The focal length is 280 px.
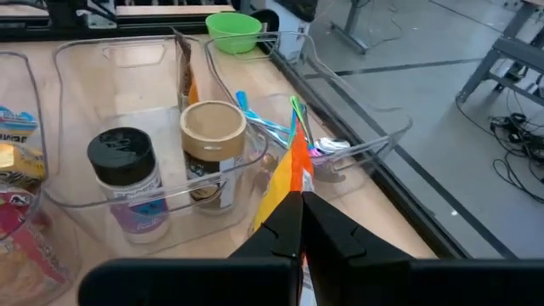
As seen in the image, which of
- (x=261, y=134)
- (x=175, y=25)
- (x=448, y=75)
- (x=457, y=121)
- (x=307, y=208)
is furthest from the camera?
(x=448, y=75)

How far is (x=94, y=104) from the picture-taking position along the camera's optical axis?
1.348 feet

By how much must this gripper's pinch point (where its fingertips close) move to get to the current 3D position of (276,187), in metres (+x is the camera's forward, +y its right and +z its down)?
(0.016, -0.009, -0.004)

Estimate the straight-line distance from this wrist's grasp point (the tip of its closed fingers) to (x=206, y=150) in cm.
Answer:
14.0

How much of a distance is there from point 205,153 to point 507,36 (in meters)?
2.634

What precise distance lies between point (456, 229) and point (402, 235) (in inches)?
55.72

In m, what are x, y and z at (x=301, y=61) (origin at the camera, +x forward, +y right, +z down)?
(0.569, 0.057, -0.193)

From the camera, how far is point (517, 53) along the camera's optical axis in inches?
76.13

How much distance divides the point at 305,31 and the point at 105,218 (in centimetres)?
216.3

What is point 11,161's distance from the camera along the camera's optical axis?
198 millimetres

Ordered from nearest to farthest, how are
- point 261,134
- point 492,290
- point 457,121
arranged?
point 492,290 → point 261,134 → point 457,121

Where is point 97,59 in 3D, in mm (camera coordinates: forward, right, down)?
(498, -322, -173)

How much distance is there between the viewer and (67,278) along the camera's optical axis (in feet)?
0.780

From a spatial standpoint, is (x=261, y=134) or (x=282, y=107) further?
(x=282, y=107)

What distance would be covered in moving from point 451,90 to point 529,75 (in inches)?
21.95

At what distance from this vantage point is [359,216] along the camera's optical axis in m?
0.330

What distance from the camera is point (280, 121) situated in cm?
44.0

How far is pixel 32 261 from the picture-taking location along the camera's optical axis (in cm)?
18.6

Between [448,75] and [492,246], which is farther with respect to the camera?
[448,75]

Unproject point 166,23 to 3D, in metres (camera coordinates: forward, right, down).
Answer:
(0.616, -0.242, -0.296)

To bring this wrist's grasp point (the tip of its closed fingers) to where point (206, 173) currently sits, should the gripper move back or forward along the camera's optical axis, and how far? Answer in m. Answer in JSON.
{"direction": "forward", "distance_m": 0.141}

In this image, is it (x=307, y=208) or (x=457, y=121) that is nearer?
(x=307, y=208)

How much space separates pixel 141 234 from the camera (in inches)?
10.06

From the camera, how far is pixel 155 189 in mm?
223

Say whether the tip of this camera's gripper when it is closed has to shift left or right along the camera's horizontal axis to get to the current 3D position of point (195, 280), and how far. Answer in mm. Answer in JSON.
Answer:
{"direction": "left", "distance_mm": 20}

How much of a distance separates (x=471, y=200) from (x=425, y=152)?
15.80 inches

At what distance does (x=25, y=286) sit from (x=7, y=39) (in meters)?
0.517
